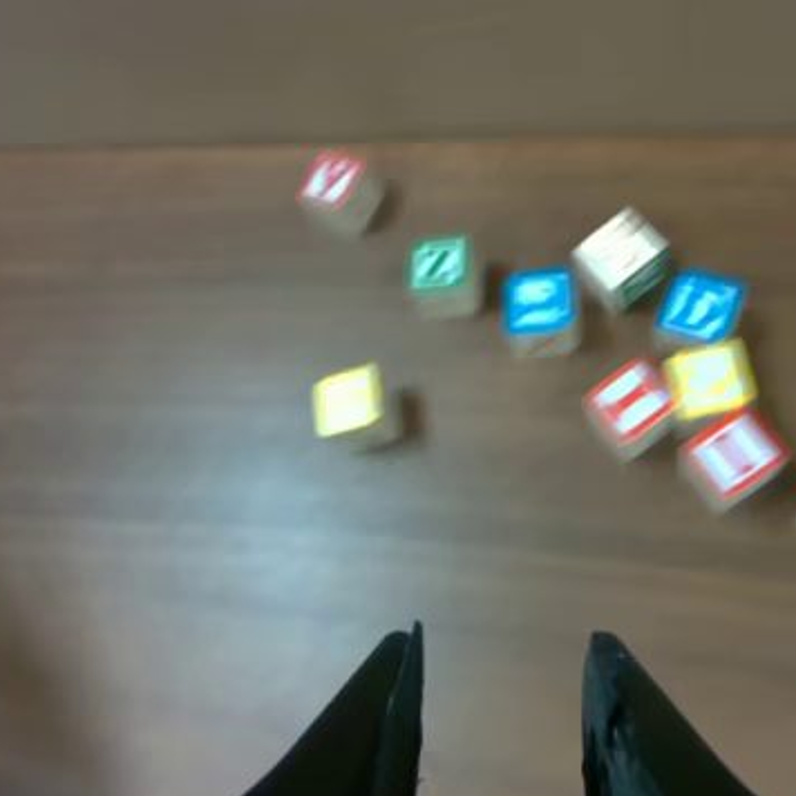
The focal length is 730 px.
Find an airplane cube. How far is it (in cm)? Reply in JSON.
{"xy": [622, 256], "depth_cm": 34.5}
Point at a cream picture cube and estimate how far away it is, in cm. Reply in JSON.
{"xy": [354, 405], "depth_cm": 34.9}
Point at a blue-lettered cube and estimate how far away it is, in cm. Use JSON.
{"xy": [542, 298], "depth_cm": 34.6}
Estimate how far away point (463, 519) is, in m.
0.35
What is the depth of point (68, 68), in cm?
42.7
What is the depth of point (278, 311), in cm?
41.4
